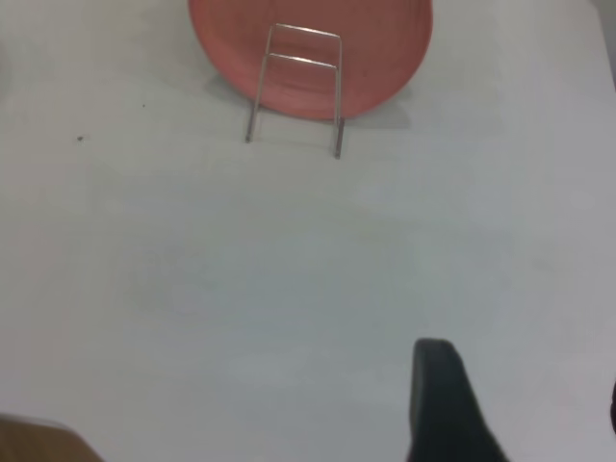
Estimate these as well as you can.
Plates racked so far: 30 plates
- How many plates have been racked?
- So far, 30 plates have been racked.
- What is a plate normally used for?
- Serving or holding food.
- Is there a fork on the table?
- No, there isn't.
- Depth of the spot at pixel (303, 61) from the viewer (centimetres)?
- Somewhere near 54.0 centimetres.
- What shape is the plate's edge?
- Curved, like a circle.
